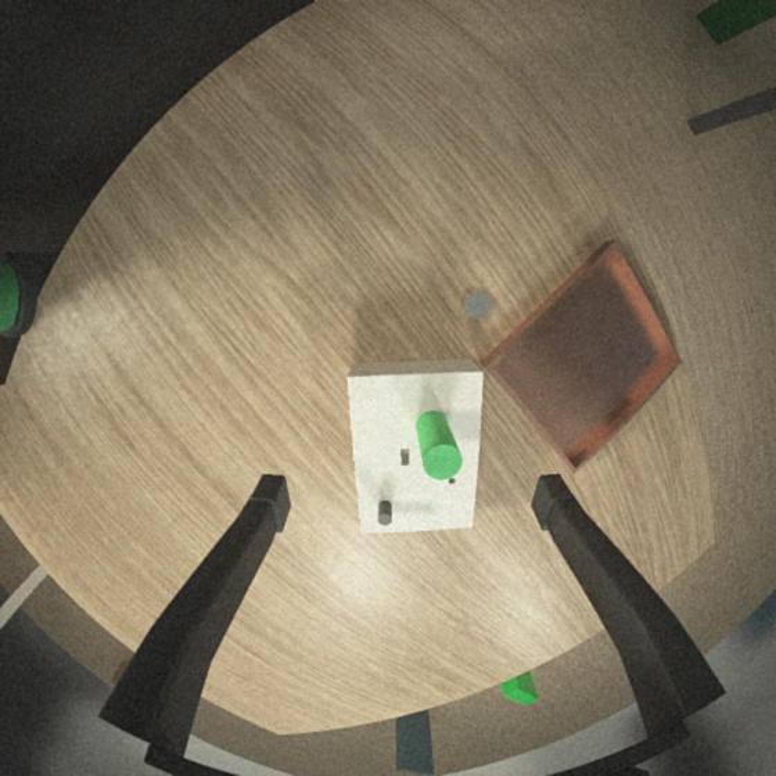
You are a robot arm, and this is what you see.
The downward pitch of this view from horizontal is 73°.
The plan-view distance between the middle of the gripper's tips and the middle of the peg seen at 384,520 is 63 mm.
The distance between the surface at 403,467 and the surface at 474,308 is 115 mm.
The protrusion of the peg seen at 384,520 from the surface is 16 mm.
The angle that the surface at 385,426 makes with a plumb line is 90°.
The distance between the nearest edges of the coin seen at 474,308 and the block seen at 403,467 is 29 mm.
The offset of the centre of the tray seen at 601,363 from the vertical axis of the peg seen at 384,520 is 185 mm.
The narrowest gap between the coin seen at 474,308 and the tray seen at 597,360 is 22 mm.
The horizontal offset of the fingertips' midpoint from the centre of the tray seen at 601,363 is 149 mm.
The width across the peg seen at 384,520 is 10 mm.
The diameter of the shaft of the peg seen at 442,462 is 20 mm.
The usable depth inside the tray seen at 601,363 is 12 mm.
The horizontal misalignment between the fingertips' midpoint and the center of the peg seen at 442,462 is 17 mm.
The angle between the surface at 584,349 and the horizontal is 0°.
